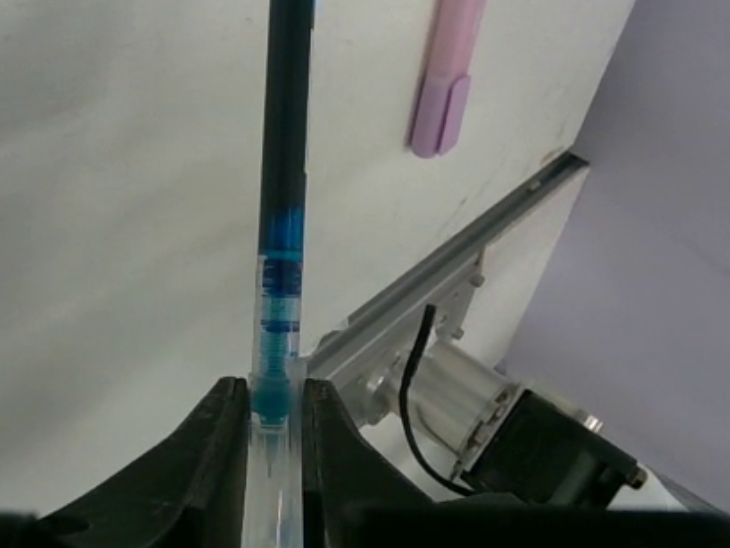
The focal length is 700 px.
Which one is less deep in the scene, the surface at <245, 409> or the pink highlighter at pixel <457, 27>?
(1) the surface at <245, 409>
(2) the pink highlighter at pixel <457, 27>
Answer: 1
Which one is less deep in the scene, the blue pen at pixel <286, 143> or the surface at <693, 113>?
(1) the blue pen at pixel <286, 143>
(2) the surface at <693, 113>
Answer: 1
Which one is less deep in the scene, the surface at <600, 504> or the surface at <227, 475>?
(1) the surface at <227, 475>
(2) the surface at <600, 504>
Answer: 1
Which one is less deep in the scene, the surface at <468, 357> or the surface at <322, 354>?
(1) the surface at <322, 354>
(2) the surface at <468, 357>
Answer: 1
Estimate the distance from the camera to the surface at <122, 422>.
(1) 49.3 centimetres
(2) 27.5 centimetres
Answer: 2
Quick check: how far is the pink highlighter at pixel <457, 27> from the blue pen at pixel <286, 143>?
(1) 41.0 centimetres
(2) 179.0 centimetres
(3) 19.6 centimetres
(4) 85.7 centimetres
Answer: 3
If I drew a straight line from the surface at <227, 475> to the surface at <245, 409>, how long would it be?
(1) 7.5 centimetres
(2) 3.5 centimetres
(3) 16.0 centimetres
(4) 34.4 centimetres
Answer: 2
